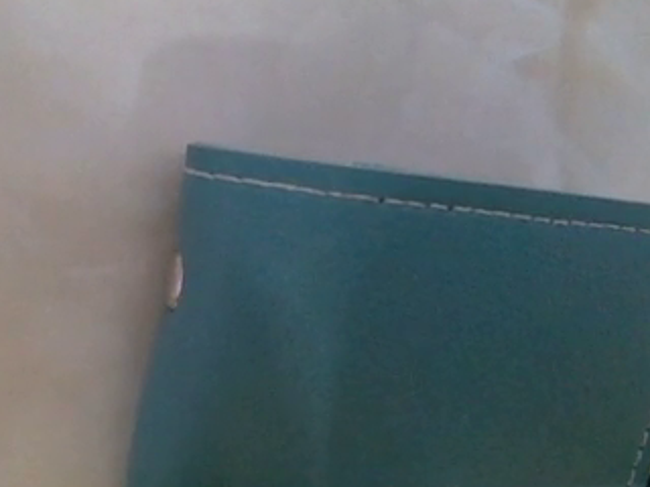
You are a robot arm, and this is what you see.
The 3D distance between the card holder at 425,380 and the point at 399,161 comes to 3 cm.
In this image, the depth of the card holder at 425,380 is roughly 9 cm.
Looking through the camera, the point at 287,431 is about 9 cm away.
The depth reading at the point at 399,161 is 10 cm.
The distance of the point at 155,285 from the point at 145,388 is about 1 cm.
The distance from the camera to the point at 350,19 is 9 cm.
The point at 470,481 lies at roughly 10 cm from the camera.
